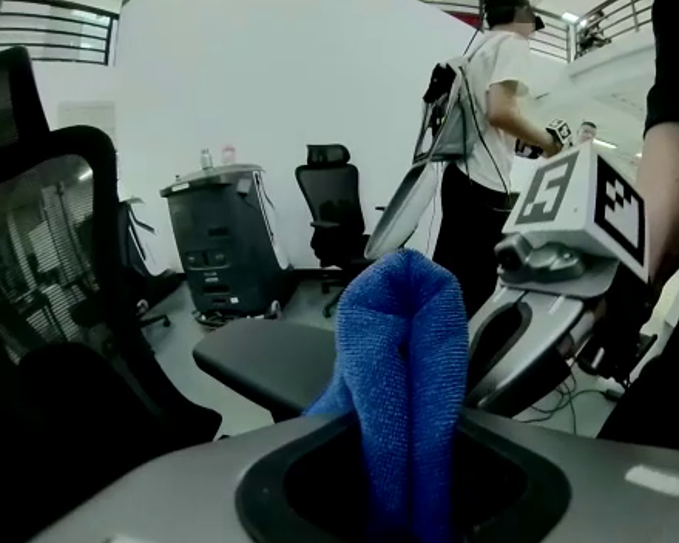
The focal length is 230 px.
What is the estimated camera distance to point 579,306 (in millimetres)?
81

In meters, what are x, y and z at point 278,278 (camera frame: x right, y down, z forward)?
(-0.471, 0.050, 1.832)

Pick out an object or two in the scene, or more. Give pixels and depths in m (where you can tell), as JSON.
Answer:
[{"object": "cloth", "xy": [403, 384], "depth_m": 0.083}, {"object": "grey cart", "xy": [219, 241], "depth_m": 1.409}, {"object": "person", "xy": [496, 139]}]

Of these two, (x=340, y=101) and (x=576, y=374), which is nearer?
(x=576, y=374)

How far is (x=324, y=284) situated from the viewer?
1.990 m

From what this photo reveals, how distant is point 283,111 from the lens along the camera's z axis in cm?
168.4

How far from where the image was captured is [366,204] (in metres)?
1.866

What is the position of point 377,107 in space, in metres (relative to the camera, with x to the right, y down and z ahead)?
(0.226, -1.251, 1.580)

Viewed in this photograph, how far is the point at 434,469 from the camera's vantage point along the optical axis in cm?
6.6

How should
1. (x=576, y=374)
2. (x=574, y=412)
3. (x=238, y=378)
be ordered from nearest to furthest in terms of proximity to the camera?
(x=238, y=378) < (x=574, y=412) < (x=576, y=374)

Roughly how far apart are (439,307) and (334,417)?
0.062 m

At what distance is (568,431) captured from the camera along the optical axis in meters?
0.530

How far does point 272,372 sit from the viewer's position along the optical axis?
0.184 meters

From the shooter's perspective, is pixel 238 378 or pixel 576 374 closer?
pixel 238 378

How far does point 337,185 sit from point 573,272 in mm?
1754

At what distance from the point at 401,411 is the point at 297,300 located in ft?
6.197

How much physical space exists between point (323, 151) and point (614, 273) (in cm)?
182.4

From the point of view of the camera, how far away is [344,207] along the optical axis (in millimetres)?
1763
